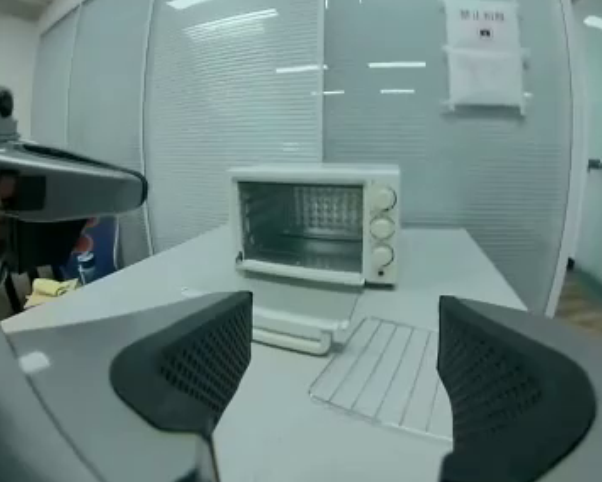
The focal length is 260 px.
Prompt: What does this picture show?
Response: A robot gripper's view of a white table with an open toaster oven and a metal wire rack on it, in front of glass partitions with blinds.

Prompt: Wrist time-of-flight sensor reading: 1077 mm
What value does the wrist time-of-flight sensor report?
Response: The wrist time-of-flight sensor reports 1077 mm.

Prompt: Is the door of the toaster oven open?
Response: Yes, the toaster oven's door is open.

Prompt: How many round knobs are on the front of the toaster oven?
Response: There are three round knobs.

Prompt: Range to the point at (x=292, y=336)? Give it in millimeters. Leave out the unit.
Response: 431

